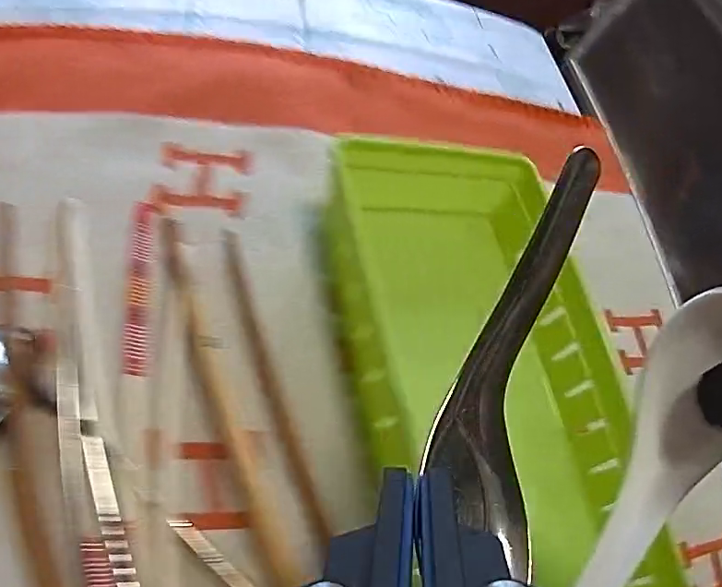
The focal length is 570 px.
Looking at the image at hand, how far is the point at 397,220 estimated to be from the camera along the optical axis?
297 mm

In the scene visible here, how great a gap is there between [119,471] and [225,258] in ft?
0.35

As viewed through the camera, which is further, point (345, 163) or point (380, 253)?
point (380, 253)

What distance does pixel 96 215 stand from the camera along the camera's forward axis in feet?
0.80

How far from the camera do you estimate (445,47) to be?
415 mm

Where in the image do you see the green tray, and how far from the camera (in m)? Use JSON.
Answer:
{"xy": [434, 229], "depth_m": 0.302}

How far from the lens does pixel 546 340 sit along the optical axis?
280 millimetres

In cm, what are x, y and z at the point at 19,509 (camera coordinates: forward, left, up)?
(17.2, 12.9, -7.6)

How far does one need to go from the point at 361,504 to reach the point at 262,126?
0.661 feet

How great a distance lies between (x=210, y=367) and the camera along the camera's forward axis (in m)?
0.22

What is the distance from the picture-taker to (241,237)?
0.864ft

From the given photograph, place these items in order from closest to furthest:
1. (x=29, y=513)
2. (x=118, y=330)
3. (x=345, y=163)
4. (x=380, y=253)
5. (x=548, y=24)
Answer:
(x=29, y=513) → (x=118, y=330) → (x=345, y=163) → (x=380, y=253) → (x=548, y=24)

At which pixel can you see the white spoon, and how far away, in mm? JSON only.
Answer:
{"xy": [692, 377], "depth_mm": 124}

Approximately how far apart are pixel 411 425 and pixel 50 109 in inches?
9.69

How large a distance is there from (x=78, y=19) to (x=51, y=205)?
159 millimetres

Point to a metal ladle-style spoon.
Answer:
[517,340]

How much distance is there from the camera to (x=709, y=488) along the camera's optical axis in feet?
0.89

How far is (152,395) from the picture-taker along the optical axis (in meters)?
0.21

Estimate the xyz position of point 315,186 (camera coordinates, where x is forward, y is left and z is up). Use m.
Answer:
(0.292, 0.024, 0.055)

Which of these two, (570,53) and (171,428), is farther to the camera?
(570,53)
